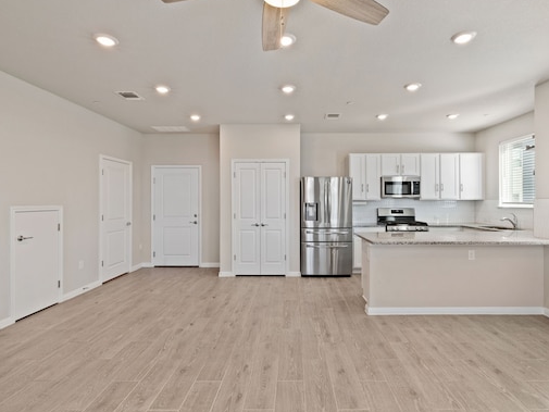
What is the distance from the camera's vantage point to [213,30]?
2519mm

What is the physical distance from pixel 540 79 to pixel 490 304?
259cm

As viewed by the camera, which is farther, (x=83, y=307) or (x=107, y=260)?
(x=107, y=260)

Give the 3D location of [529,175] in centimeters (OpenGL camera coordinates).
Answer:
(401, 47, -465)

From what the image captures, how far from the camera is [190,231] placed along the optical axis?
6404mm

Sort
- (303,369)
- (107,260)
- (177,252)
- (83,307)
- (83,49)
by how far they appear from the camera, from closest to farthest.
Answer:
(303,369)
(83,49)
(83,307)
(107,260)
(177,252)

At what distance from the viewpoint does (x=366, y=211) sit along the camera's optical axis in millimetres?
6101

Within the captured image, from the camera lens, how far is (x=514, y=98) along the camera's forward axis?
3.91 meters

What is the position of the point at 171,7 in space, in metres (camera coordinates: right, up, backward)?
(-0.71, 1.38, -2.23)

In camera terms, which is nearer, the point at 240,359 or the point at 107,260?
the point at 240,359

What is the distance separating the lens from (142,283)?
17.0 ft

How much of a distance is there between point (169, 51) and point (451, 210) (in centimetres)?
563

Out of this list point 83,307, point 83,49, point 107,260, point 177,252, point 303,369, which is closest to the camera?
point 303,369

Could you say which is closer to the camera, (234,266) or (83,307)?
(83,307)

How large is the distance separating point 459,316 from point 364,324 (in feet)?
3.76

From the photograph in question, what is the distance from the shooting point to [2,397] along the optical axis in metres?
2.21

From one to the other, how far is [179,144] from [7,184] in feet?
10.5

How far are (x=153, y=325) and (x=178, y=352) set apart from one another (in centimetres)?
77

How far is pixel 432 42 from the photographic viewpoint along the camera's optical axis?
257 centimetres

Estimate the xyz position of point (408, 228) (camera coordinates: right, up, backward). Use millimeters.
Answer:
(2402, -411, -5455)

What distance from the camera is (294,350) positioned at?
2.73 meters

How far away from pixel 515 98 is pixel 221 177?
451 cm

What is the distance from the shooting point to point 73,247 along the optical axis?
14.9 feet
